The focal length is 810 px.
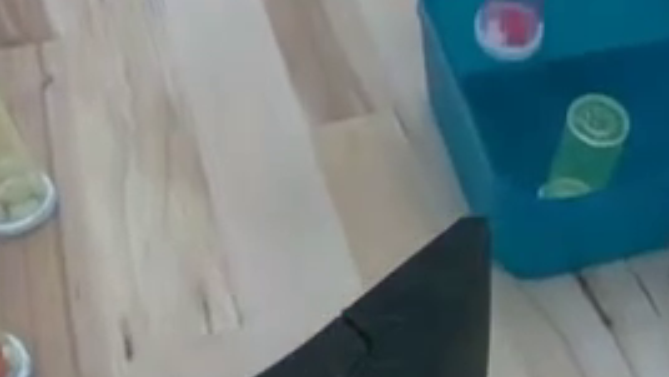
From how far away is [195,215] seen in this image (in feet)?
1.086

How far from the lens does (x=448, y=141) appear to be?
0.338 metres

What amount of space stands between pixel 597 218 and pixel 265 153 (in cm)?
14.2

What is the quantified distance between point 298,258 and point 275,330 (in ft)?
0.096

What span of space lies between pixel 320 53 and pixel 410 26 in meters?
0.046

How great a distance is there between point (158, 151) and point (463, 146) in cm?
12.7

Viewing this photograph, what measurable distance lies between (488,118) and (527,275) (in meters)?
0.079

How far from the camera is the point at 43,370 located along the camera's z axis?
0.300m

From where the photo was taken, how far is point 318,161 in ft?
1.128

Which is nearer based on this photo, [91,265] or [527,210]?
[527,210]

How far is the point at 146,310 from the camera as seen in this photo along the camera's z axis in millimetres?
310

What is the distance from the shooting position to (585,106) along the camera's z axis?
0.901 feet

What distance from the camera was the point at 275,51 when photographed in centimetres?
38.0

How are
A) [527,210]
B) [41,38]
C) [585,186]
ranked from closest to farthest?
[527,210], [585,186], [41,38]

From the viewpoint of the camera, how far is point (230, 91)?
0.367m

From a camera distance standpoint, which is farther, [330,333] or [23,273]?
[23,273]

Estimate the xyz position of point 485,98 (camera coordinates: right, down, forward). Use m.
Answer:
(0.067, -0.040, 0.357)

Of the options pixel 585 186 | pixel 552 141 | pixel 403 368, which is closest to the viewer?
pixel 403 368

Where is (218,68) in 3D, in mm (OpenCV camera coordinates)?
(-50, -54, 375)

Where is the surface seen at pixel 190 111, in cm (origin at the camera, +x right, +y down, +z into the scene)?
(-5.9, -3.3, 36.1)

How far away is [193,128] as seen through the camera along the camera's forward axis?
0.356m

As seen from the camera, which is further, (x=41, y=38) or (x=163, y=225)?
(x=41, y=38)

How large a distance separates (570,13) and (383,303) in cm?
30.3
